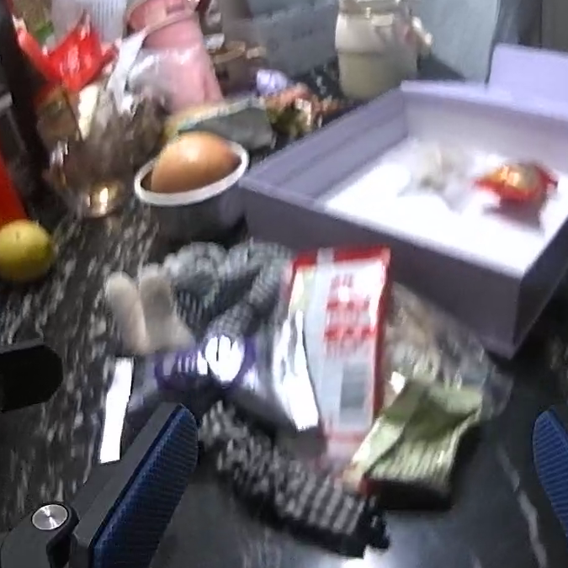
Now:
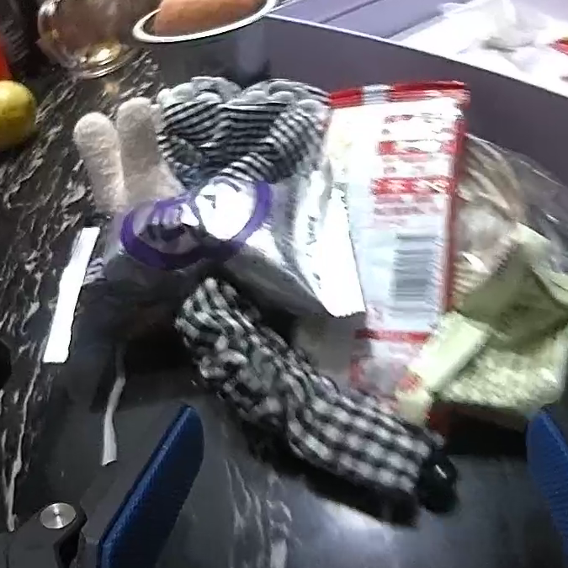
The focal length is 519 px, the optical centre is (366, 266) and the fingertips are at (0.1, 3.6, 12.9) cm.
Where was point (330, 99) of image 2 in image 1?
[293, 261]
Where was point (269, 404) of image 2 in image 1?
[262, 484]
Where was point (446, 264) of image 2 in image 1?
[375, 386]
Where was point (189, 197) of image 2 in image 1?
[200, 351]
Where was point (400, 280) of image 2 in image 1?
[345, 398]
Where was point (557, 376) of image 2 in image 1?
[449, 459]
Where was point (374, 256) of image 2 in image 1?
[327, 382]
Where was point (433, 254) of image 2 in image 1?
[367, 379]
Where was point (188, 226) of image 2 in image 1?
[202, 373]
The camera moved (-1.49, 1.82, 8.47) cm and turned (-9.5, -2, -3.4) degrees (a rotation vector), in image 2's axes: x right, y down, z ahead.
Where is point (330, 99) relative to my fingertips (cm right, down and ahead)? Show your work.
Same point in image 1: (293, 261)
Lens distortion: too large to triangulate
Depth ≈ 21.4 cm
Right of the camera ≈ -1.6 cm
Down from the camera ≈ -7.2 cm
From the fingertips = (right, down, depth) − fingertips = (-1.6, -7.2, 21.4) − (0.1, 3.6, 12.9) = (-1.7, -10.8, 8.5) cm
Between the fingers? no
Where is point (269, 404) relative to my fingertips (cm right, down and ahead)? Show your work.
Same point in image 1: (262, 484)
Lens distortion: too large to triangulate
Depth ≈ 13.8 cm
Right of the camera ≈ -2.7 cm
Down from the camera ≈ 3.8 cm
From the fingertips = (right, down, depth) − fingertips = (-2.7, 3.8, 13.8) − (0.1, 3.6, 12.9) = (-2.8, 0.2, 0.9) cm
Between the fingers? maybe
